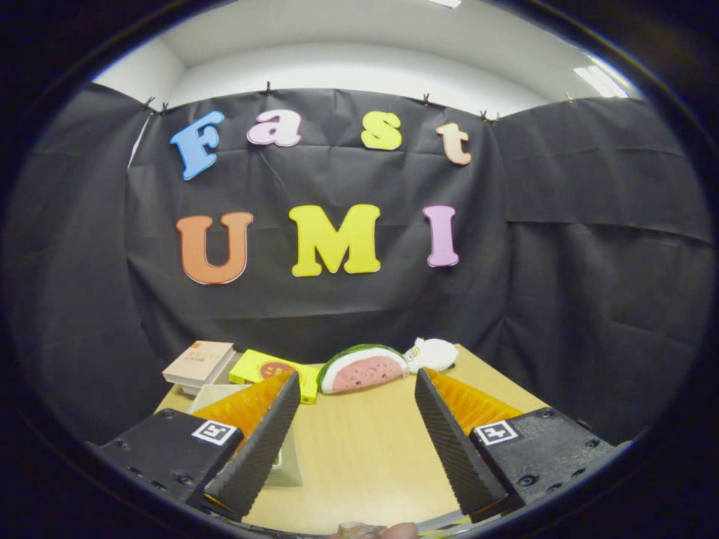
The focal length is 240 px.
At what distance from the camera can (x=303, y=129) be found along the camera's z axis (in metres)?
0.813

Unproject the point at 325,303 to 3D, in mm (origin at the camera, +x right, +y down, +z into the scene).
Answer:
(-130, 148, 906)

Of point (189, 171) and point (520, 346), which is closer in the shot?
point (189, 171)

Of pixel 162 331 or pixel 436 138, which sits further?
pixel 436 138

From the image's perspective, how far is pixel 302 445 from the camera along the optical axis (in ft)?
1.284

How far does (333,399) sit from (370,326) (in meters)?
0.402

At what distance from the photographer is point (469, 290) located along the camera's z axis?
105.5 centimetres

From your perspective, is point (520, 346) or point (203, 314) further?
point (520, 346)

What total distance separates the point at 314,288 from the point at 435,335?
1.965ft

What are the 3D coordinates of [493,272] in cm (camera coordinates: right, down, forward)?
(66.0, 1.1, 105.8)

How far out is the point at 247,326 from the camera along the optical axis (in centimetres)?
83.9

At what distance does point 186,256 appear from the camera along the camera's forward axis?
76.7cm

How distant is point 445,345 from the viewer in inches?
29.01

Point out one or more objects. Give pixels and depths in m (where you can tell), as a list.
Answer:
- pale wooden bench [361,449]: 0.382 m
- white wall [354,75]
- ceiling light [598,80]

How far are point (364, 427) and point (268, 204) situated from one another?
882 mm

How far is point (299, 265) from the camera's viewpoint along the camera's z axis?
2.884 ft

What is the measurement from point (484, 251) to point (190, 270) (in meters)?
1.291

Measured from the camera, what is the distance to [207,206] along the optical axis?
2.550 ft
